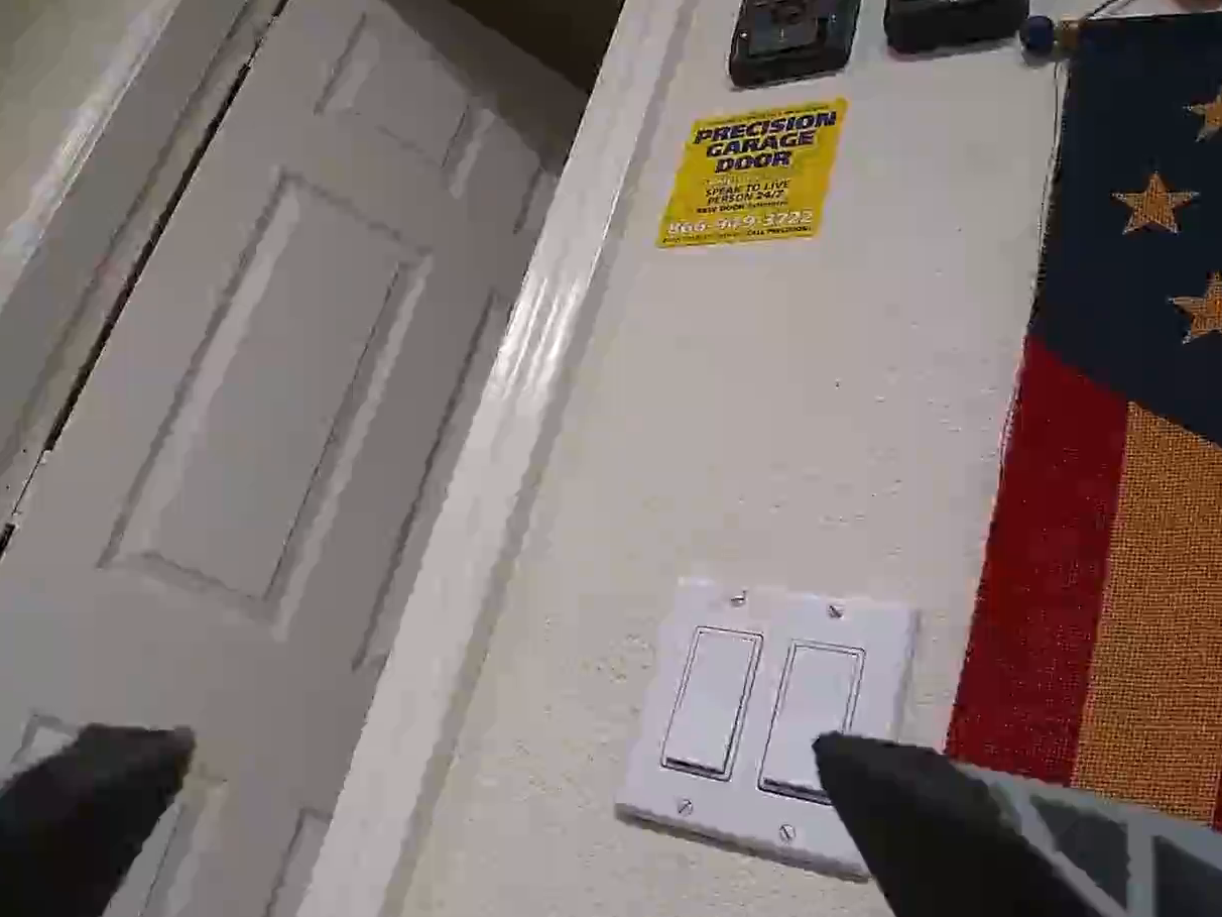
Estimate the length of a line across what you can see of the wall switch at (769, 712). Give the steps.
Real size ≈ 11.2 cm
Endpoints: (740, 848), (795, 593)
Size in the image = √((795 − 740)² + (848 − 593)²) = 261 px
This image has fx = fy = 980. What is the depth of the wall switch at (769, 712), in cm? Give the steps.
Depth = focal length × real size ÷ size in the image = 980 × 11.2 ÷ 261 = 42.1 cm
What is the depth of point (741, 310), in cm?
53.0
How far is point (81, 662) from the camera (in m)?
1.13
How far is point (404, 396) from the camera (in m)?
1.39
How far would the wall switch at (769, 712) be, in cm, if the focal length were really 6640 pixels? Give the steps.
Depth = focal length × real size ÷ size in the image = 6640 × 11.2 ÷ 261 = 284.9 cm
